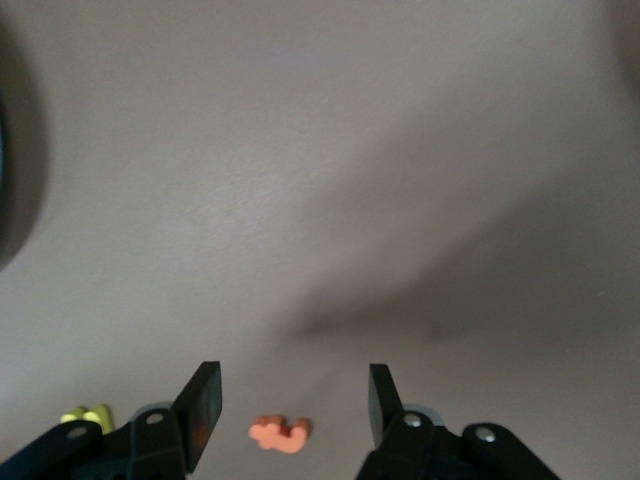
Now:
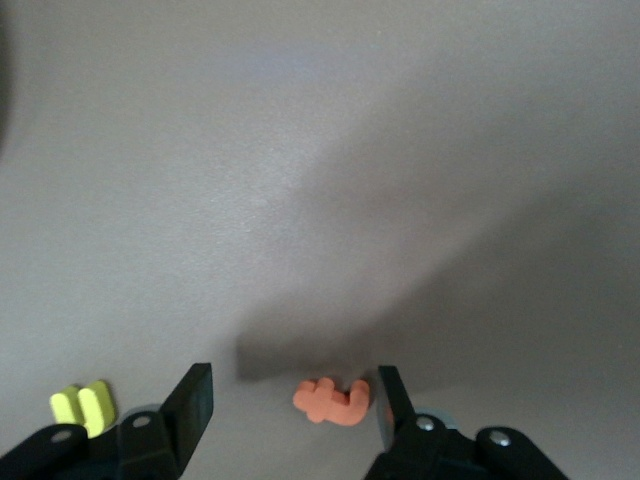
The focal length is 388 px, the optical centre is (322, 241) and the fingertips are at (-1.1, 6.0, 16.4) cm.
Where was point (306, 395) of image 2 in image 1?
[259, 428]
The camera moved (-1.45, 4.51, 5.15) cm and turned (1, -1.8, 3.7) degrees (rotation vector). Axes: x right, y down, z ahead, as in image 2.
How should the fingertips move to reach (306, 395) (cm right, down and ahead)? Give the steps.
Same point in image 1: (259, 428)
Lens distortion: small
With the camera's turn undone = (259, 428) rotated by (-1, 1.8, -3.7) degrees = (283, 439)
Parallax in y = 439 − 395 = 44 px
Pixels from centre = 439 − 241 = 198 px
Depth = (focal length × move down − pixels from centre × move ahead) ÷ parallax = (388 × 4.51 − 198 × 5.15) ÷ 44 = (1749.88 − 1019.7) ÷ 44 = 730.18 ÷ 44 = 16.6 cm
Right of the camera = (x − centre x) × depth ÷ focal length = (306 − 322) × 16.6 ÷ 388 = -0.7 cm
Down from the camera = (y − centre y) × depth ÷ focal length = (395 − 241) × 16.6 ÷ 388 = 6.6 cm
From the fingertips = (right, down, depth) − fingertips = (-0.7, 6.6, 16.6) − (-1.1, 6.0, 16.4) = (0.4, 0.6, 0.2) cm
Between the fingers? yes
